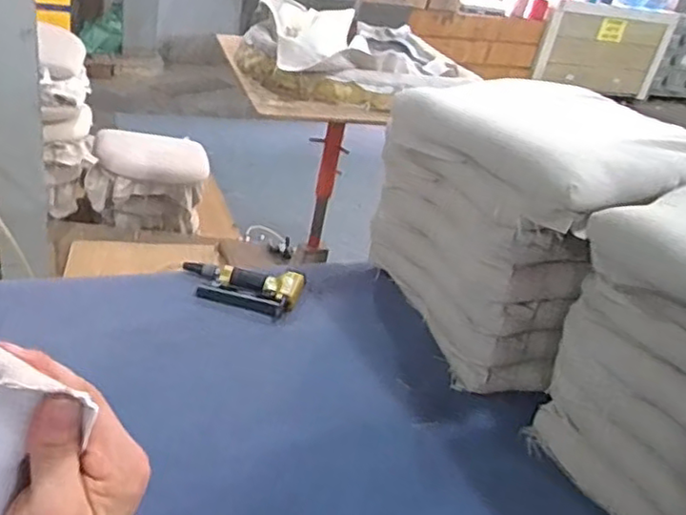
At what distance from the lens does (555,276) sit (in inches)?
42.80

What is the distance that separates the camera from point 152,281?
1.294m

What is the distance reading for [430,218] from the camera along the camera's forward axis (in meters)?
1.232

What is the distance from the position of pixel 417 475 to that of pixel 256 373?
0.329 m

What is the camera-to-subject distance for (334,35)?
1.670m

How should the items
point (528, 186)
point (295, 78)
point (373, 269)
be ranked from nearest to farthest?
point (528, 186), point (373, 269), point (295, 78)

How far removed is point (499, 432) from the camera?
1099 mm

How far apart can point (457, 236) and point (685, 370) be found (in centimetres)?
40.4

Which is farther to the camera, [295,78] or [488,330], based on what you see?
[295,78]

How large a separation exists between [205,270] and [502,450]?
67.7 cm

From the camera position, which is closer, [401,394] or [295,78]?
[401,394]

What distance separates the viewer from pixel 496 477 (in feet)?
3.348

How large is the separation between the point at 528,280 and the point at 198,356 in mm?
593

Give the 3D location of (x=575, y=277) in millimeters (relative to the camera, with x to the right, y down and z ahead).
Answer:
(373, 32, 1068)

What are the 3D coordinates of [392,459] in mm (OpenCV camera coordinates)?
(79, 326, 1050)

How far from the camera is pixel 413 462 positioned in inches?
41.25

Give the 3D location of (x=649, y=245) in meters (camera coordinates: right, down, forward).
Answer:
(0.387, -0.015, 0.849)

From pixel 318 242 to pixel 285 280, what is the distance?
842 millimetres

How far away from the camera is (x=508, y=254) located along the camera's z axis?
3.380 feet

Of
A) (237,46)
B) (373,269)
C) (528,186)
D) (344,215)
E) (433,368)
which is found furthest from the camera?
(344,215)

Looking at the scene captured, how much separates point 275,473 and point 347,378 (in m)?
0.265

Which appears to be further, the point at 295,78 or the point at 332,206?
the point at 332,206

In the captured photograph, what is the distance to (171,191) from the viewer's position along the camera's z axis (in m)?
2.518
